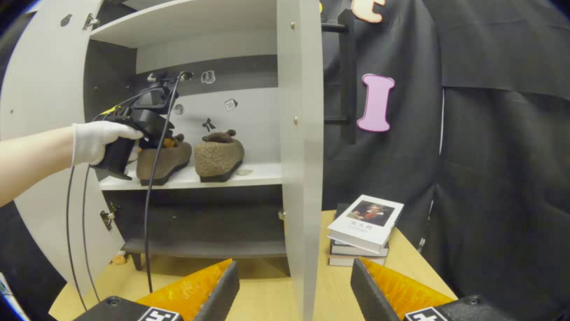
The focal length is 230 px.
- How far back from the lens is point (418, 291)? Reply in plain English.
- Looks like 7.9 centimeters.
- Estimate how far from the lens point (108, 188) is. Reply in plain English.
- It's 42.0 centimeters away.
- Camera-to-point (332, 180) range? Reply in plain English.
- Somewhere near 100.5 centimeters.
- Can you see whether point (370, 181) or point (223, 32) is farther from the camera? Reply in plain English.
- That's point (370, 181).
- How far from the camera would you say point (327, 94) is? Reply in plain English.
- 91.7 centimeters.
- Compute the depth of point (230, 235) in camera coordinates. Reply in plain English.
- Somewhere near 54.0 centimeters.
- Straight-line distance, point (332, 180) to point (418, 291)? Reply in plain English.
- Somewhere around 93.8 centimeters.
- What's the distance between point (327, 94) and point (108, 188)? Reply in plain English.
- approx 88.4 centimeters
